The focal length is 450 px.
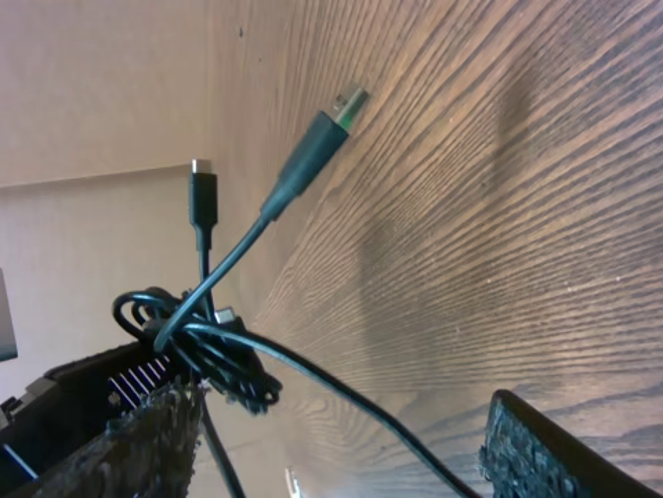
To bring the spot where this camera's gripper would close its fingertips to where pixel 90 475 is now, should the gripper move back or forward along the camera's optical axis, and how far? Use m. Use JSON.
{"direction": "back", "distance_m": 0.034}

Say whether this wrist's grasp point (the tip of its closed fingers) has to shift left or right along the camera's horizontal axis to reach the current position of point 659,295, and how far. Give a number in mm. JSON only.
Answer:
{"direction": "right", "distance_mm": 92}

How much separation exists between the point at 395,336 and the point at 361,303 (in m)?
0.052

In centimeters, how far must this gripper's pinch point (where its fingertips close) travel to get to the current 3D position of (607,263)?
10.0

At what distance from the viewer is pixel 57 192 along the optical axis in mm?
967

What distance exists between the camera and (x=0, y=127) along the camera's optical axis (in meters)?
0.724

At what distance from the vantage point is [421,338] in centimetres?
26.7

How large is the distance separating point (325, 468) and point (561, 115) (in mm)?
591

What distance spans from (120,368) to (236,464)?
2.545 feet

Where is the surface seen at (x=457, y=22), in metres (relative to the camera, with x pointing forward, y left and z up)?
(0.176, -0.050, 0.090)

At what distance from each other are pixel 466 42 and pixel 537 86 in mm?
41

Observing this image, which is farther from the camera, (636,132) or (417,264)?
(417,264)

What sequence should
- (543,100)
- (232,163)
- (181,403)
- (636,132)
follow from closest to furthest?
(181,403) → (636,132) → (543,100) → (232,163)

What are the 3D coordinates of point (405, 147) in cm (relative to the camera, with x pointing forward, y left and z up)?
(23.3, -3.9, 5.3)

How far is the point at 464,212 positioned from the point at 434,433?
15.7 cm

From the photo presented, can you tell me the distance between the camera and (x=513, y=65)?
0.155 meters

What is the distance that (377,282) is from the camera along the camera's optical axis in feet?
1.003

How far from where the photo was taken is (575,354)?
0.160 metres

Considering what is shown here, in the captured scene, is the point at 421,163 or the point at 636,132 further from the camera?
the point at 421,163

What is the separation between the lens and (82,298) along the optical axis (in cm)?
93.1

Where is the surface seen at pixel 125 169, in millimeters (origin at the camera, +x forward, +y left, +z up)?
(936, 425, 164)

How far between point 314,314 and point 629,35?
39.4cm

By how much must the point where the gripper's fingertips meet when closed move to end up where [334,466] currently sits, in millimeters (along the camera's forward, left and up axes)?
(465, -2, -238)

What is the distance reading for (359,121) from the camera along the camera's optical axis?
0.272 m

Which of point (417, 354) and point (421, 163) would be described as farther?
point (417, 354)

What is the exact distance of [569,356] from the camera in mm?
163

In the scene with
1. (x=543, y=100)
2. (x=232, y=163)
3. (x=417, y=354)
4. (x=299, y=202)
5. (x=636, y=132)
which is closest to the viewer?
(x=636, y=132)
